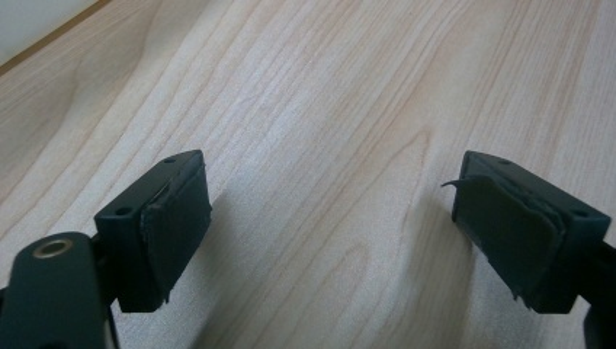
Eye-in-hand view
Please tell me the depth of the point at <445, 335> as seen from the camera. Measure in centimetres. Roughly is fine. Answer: around 9cm
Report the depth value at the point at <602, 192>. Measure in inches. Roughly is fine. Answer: around 4in
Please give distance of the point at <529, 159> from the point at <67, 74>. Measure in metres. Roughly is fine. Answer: around 0.18m
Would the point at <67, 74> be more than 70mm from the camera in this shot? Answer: yes
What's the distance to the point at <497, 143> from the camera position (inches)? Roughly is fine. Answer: around 4in
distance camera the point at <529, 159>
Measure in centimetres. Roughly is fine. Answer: around 11cm
